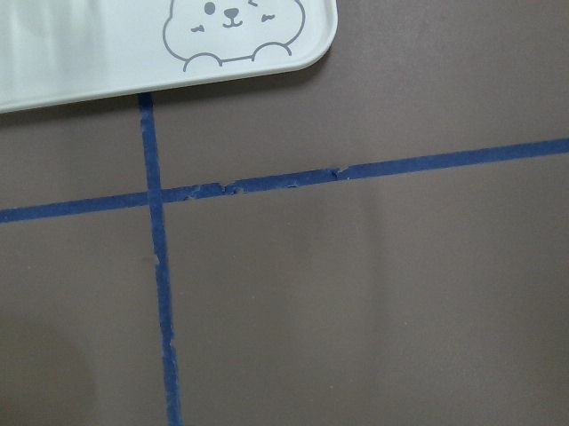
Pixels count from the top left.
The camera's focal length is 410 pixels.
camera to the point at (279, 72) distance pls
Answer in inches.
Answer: roughly 11.4 in
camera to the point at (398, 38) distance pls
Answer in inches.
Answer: roughly 11.5 in
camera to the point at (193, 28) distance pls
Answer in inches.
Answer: roughly 11.9 in
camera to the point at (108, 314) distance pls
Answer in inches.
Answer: roughly 11.6 in
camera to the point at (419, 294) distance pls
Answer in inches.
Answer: roughly 11.0 in
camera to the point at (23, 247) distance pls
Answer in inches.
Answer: roughly 11.9 in
